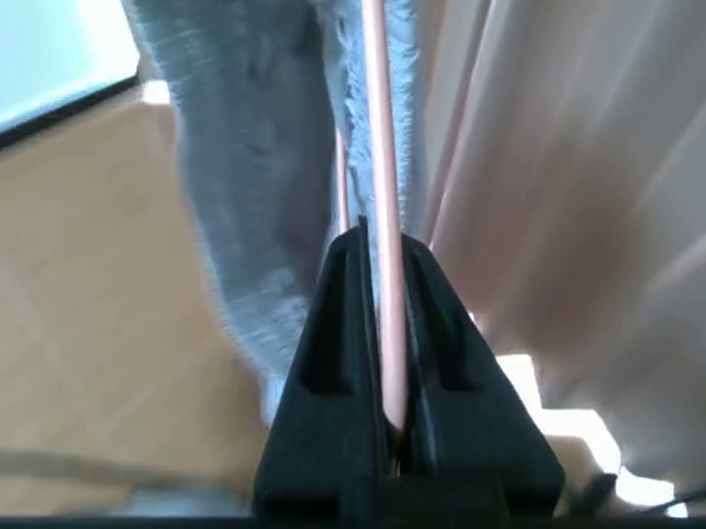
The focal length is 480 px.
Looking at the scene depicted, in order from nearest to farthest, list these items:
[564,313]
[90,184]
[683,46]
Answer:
1. [683,46]
2. [564,313]
3. [90,184]

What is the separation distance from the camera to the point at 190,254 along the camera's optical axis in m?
1.32

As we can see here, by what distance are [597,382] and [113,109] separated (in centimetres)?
167.9

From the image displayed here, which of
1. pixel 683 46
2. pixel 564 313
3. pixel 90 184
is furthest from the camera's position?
pixel 90 184

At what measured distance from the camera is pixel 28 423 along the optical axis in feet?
3.50

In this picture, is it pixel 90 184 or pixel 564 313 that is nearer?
pixel 564 313

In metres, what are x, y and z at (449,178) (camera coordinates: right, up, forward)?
(0.179, 0.161, 0.896)

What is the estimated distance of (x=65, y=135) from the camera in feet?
5.10

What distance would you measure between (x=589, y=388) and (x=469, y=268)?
38.0cm

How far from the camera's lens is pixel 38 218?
4.513ft

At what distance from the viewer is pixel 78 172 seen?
4.824 feet

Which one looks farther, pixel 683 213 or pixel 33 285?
pixel 33 285

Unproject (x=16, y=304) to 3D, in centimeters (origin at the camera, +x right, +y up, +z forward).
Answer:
(-89.0, -10.7, 122.5)

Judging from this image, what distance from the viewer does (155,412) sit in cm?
108.5

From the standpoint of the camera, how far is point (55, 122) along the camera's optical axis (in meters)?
1.58

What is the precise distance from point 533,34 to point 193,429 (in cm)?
100.5

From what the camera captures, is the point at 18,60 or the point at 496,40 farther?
the point at 18,60

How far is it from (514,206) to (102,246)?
1.11 metres

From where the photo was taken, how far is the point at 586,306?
35.39 inches

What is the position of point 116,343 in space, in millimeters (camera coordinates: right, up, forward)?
(-593, -198, 1174)

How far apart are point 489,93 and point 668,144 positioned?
248 mm

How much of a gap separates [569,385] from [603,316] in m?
0.28

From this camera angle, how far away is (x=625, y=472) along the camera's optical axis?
3.364 feet
